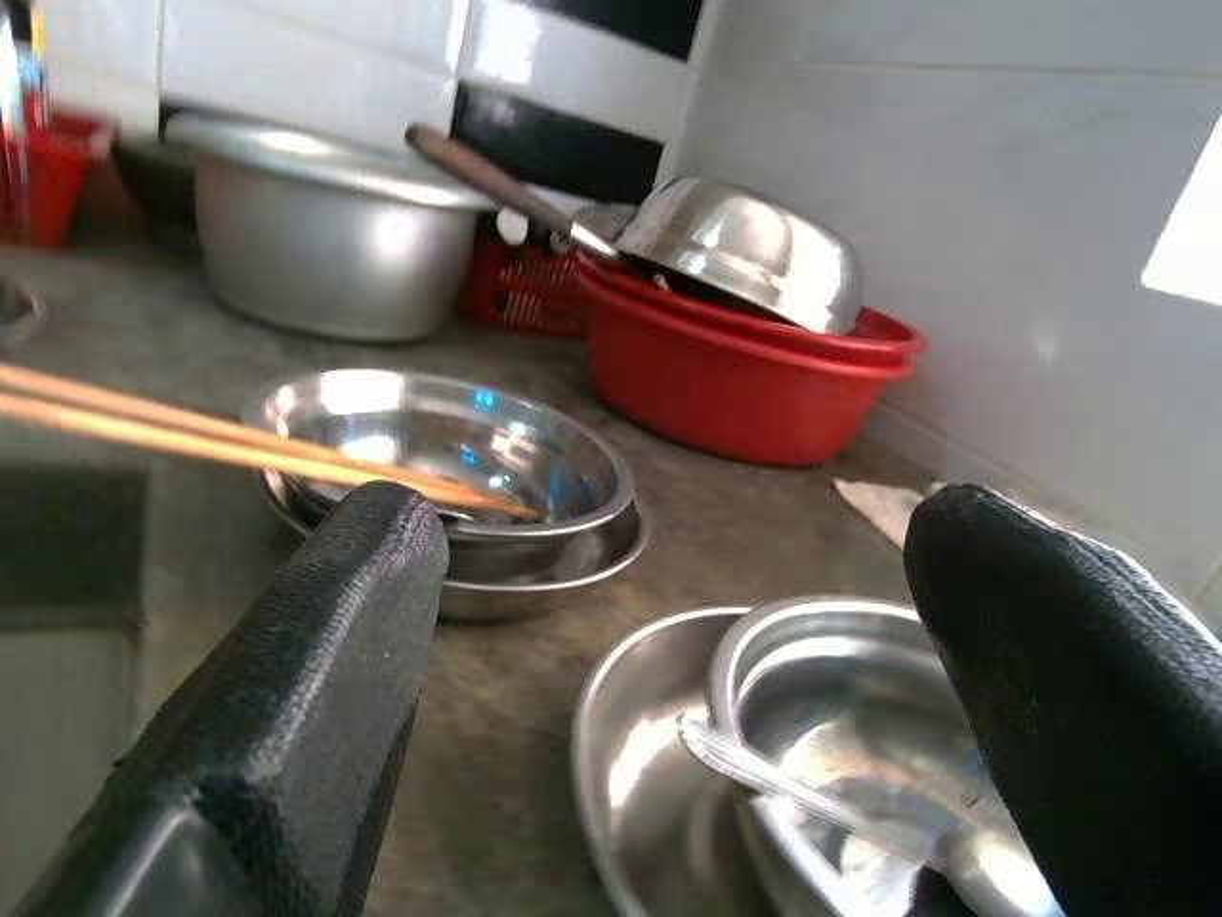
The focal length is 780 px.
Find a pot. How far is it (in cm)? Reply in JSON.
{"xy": [327, 230], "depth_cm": 50.9}
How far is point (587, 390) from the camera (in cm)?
61.3
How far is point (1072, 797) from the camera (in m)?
0.072
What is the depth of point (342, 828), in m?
0.065
